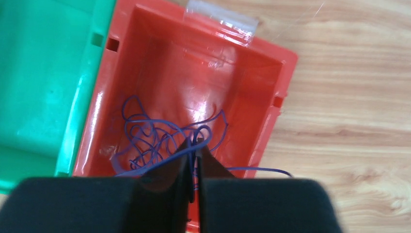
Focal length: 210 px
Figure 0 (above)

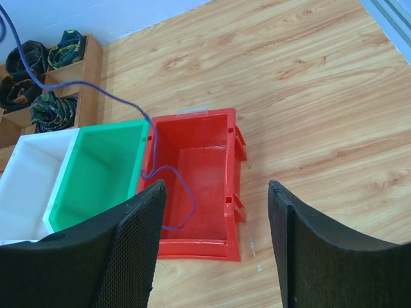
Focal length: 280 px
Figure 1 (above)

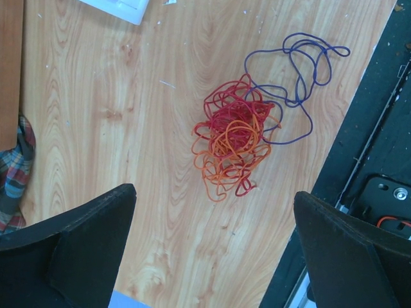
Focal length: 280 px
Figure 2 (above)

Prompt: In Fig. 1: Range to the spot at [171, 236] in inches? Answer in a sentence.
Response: The depth of the spot at [171, 236] is 15.0 inches.

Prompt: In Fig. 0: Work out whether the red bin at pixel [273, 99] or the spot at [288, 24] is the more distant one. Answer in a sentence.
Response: Of the pair the red bin at pixel [273, 99] and the spot at [288, 24], the one farther out is the spot at [288, 24].

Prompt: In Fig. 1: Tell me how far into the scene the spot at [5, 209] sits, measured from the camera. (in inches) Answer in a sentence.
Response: The spot at [5, 209] appears at a camera distance of 16.9 inches.

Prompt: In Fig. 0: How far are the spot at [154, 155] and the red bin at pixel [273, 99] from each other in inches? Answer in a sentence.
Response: The Euclidean distance from the spot at [154, 155] to the red bin at pixel [273, 99] measures 5.1 inches.

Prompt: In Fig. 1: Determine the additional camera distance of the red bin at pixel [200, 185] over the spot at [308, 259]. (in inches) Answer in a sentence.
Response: The depth gap between the spot at [308, 259] and the farther red bin at pixel [200, 185] is 12.9 inches.

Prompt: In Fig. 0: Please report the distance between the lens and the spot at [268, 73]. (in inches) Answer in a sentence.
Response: Seen from the camera, the spot at [268, 73] lies at a depth of 6.1 inches.

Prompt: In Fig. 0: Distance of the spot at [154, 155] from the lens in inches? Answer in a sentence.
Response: From where the picture was taken, the spot at [154, 155] is about 8.3 inches away.

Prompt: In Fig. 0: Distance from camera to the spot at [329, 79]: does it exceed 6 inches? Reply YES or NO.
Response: YES

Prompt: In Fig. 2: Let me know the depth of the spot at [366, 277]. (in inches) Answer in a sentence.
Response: The image puts the spot at [366, 277] at a depth of 2.9 inches.

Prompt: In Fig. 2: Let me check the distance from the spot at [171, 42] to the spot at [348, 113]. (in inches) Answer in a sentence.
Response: The 3D distance between the spot at [171, 42] and the spot at [348, 113] comes to 8.7 inches.

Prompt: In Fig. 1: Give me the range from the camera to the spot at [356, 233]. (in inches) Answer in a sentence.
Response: The spot at [356, 233] lies at roughly 3.1 inches from the camera.

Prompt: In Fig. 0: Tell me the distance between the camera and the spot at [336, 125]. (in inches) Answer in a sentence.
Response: Measured from the camera, the spot at [336, 125] is 9.4 inches away.

